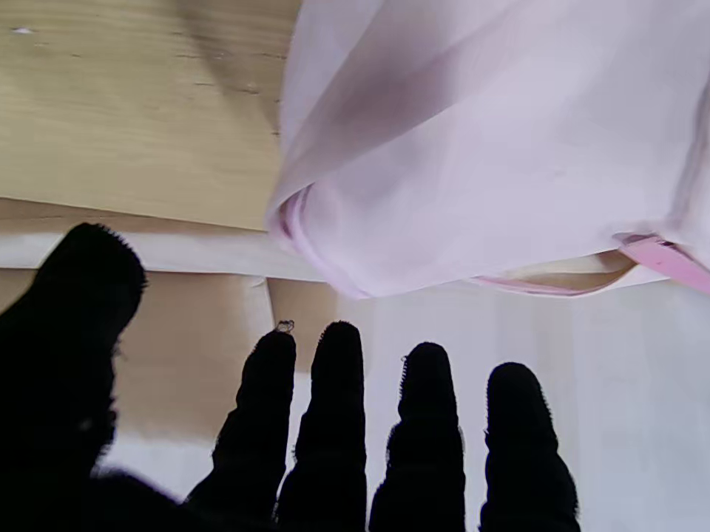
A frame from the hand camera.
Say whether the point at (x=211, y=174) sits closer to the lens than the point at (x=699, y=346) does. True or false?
True
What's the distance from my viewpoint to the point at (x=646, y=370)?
Approximately 506 millimetres
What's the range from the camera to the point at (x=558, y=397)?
Approximately 482 millimetres
